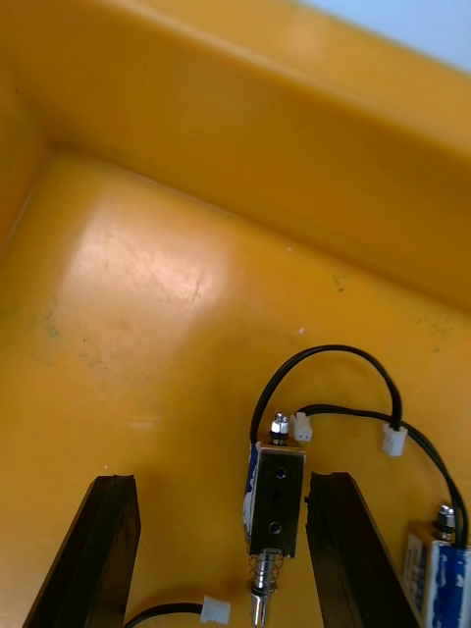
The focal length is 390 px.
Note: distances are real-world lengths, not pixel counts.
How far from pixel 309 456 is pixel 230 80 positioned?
4.27 inches

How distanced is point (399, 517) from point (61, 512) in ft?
0.353

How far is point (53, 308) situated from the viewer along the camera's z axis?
0.418 ft

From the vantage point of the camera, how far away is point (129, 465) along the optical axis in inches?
4.81

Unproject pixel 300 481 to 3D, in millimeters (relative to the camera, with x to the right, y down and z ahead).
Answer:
(21, 51, 110)

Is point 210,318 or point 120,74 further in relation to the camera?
point 210,318

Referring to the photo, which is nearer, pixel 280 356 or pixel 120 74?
pixel 120 74

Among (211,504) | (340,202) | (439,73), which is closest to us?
(439,73)

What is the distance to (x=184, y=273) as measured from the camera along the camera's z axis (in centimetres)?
13.0

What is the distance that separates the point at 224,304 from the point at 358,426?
0.196 ft

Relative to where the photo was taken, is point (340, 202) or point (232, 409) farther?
point (232, 409)

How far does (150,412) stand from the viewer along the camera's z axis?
4.90 inches

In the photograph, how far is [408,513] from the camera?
12.3 centimetres

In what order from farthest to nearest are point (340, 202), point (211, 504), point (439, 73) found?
point (211, 504)
point (340, 202)
point (439, 73)

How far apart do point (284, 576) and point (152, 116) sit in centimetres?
13.9

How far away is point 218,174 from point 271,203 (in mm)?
18

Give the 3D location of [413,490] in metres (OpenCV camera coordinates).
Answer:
(0.061, 0.060, 0.124)

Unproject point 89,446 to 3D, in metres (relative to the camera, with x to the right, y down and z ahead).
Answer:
(-0.043, 0.045, 0.122)

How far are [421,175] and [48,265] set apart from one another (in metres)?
0.113

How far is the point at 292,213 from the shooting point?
4.60 inches

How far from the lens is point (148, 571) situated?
11.8cm

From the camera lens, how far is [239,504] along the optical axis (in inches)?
4.79

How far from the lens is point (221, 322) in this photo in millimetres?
129
